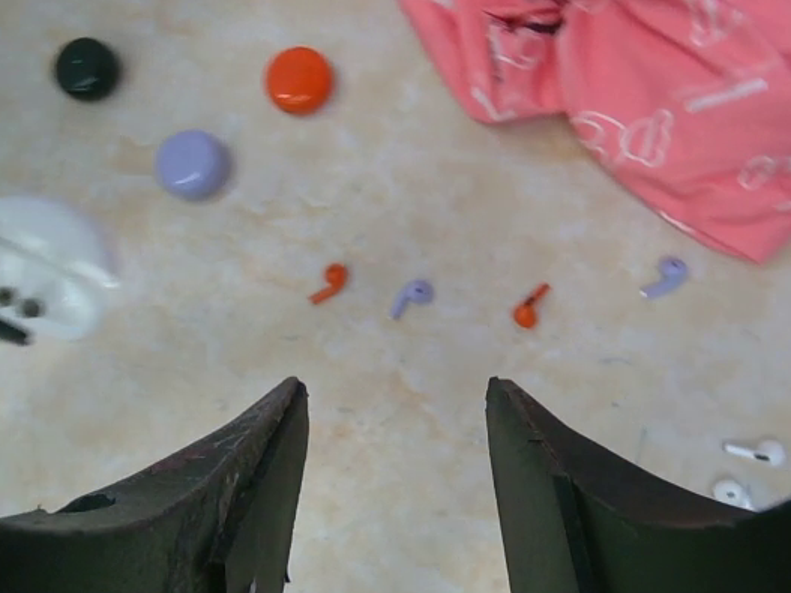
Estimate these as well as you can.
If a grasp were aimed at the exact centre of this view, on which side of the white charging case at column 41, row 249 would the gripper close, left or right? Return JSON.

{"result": "right"}

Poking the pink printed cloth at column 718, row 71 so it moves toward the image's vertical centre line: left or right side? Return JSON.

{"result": "right"}

